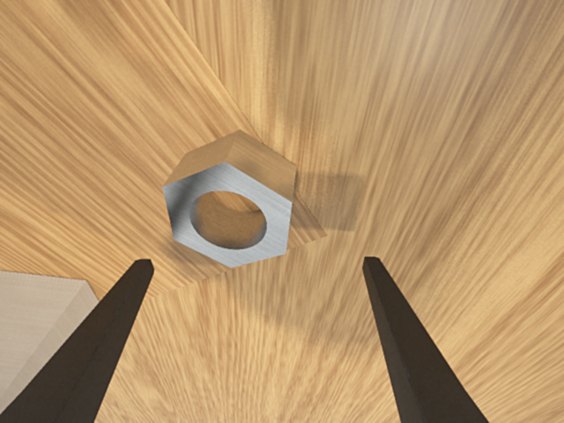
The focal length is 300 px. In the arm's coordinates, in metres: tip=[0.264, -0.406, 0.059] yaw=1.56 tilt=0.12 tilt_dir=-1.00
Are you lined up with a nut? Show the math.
Nut: pixel (223, 223)
Spot straight below the gripper: (266, 222)
Offset right in the picture ≈ -0.014 m
Offset up in the picture ≈ 0.007 m
Picture right, in the arm's axes = (cos(yaw), sin(yaw)) = (cos(1.56), sin(1.56)) = (0.011, 1.000)
Picture up, in the arm's axes = (-sin(yaw), cos(yaw)) = (-1.000, 0.011)
Move = offset right · picture right + offset up · picture up = -0.014 · (0.011, 1.000) + 0.007 · (-1.000, 0.011) = (-0.007, -0.014) m
Goal = tip + move = (0.264, -0.406) + (-0.007, -0.014) = (0.257, -0.420) m
Length of the move = √((-0.007)² + (-0.014)²) = 0.016 m
Lined up (within 0.02 m)? 0.016 < 0.02, so yes
